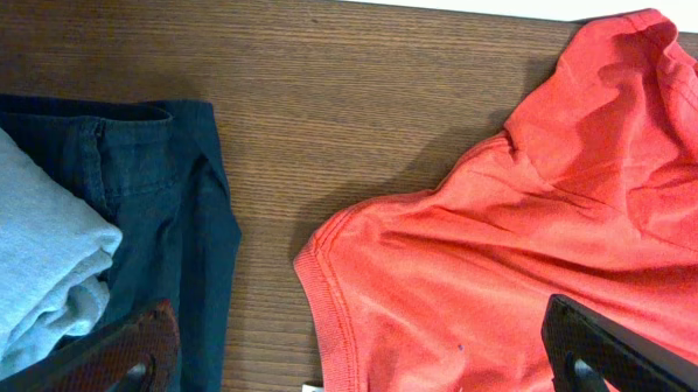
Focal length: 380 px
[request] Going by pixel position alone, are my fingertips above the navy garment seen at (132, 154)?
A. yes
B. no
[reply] B
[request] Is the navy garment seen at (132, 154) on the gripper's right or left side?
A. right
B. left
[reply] B
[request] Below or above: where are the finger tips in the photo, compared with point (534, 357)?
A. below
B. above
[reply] B
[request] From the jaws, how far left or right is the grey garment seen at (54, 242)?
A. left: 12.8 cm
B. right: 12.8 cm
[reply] A
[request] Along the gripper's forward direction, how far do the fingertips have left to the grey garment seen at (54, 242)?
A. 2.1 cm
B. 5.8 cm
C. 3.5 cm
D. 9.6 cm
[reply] B
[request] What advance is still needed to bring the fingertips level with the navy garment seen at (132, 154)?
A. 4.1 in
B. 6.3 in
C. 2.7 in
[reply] A
